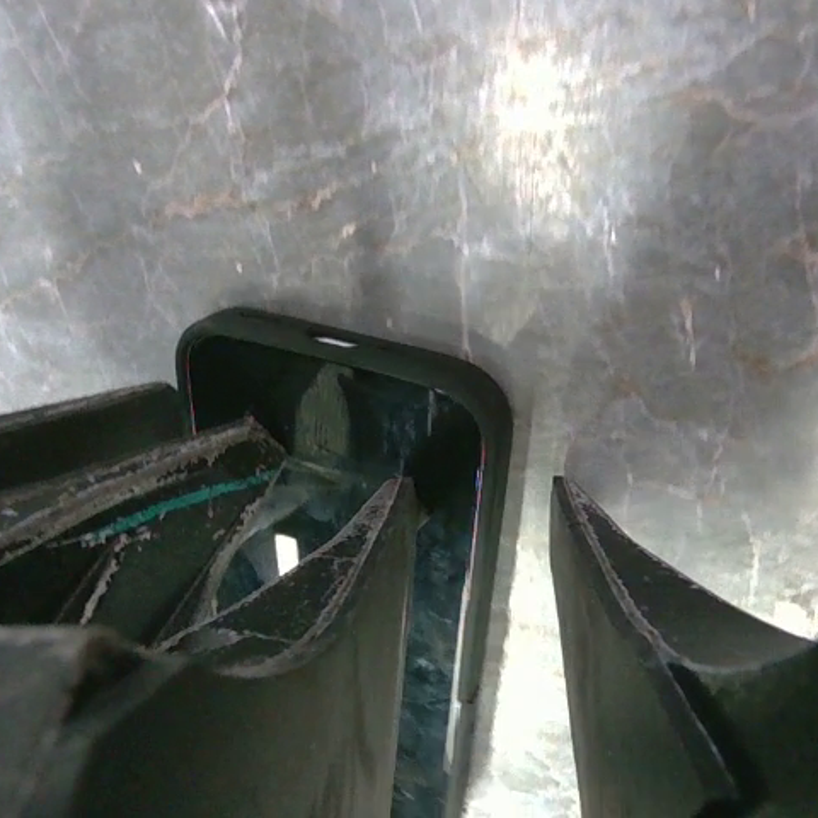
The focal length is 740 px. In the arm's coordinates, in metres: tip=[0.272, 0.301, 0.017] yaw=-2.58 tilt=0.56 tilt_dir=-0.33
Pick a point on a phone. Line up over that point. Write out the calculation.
Phone: pixel (377, 408)
Going straight down, the gripper lands at: (482, 497)
Error right in the image: about -0.022 m
Error up in the image: about 0.017 m
Image right, in the arm's axes = (cos(yaw), sin(yaw)) = (cos(-2.58), sin(-2.58)) = (-0.846, -0.533)
Image up, in the arm's axes = (-sin(yaw), cos(yaw)) = (0.533, -0.846)
Move = error right * image right + error up * image up = -0.022 * (-0.846, -0.533) + 0.017 * (0.533, -0.846) = (0.028, -0.003) m
New position = tip + move = (0.272, 0.301) + (0.028, -0.003) = (0.300, 0.298) m
Distance to move = sqrt(0.028^2 + (-0.003)^2) = 0.028 m
Lined up to begin with (within 0.02 m)? 0.028 >= 0.02, so no
